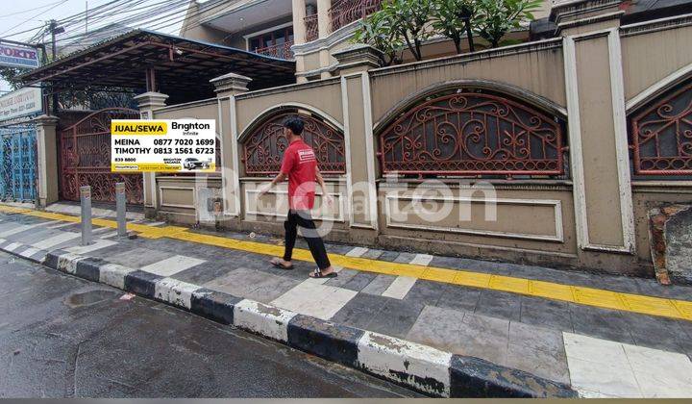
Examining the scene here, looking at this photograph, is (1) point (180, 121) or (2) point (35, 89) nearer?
(1) point (180, 121)

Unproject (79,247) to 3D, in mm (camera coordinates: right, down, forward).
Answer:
(-4175, 715, 5719)

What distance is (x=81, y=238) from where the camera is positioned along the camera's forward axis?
253 inches

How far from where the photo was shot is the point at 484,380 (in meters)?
2.26

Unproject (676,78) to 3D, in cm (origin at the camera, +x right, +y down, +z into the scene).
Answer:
(303, -113, 336)

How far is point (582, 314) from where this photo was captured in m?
3.04

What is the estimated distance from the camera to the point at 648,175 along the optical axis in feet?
11.8

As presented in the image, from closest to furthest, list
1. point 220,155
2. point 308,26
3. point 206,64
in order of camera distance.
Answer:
point 220,155, point 206,64, point 308,26

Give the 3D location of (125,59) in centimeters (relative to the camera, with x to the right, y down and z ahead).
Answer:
(-500, -324, 829)

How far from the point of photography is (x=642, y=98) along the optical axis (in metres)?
3.49

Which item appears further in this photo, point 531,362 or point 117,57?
point 117,57

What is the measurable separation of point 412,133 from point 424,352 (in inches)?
119

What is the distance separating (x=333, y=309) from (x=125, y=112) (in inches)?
291

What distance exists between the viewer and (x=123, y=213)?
646cm

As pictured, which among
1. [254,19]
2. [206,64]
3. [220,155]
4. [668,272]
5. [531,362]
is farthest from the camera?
[254,19]

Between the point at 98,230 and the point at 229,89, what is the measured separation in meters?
3.76

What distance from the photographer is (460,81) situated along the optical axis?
434 cm

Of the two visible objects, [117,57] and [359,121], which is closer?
[359,121]

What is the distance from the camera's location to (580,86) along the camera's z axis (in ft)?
12.3

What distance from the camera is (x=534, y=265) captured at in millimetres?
4141

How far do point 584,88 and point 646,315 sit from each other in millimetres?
2226

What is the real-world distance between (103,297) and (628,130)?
5810mm

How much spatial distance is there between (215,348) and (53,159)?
10.3 m
